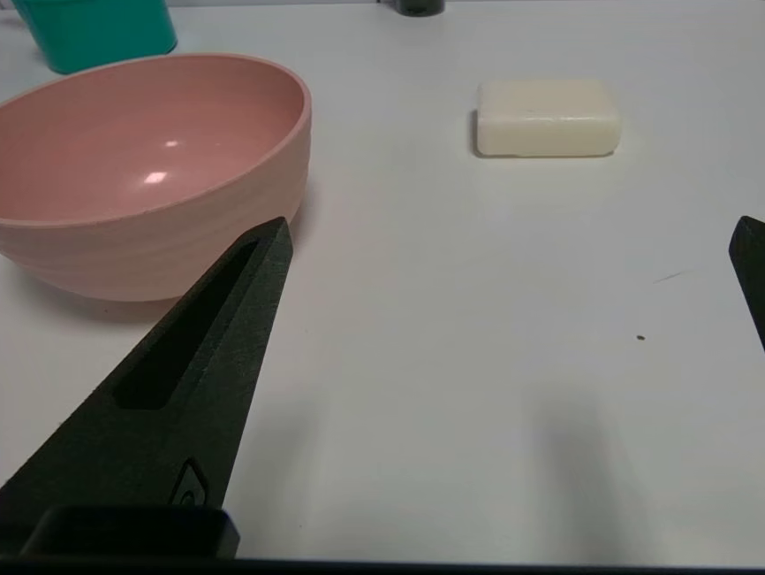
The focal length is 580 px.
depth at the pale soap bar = 340 mm.
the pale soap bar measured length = 86 mm.
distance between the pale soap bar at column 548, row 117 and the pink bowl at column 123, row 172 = 238 mm.
